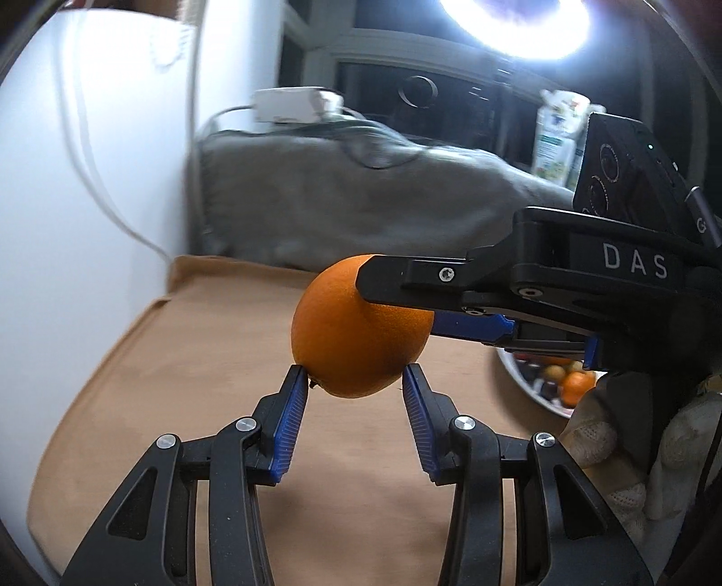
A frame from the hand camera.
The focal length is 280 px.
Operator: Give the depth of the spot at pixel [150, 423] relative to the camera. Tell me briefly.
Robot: About 179 mm.
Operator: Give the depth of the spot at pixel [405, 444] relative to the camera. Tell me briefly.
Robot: About 204 mm.
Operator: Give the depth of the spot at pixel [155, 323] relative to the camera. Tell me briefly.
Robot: About 278 mm.
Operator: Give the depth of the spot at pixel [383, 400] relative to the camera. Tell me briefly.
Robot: About 239 mm.
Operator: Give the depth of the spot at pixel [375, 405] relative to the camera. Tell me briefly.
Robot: About 234 mm.
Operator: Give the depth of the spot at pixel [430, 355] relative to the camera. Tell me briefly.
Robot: About 287 mm.
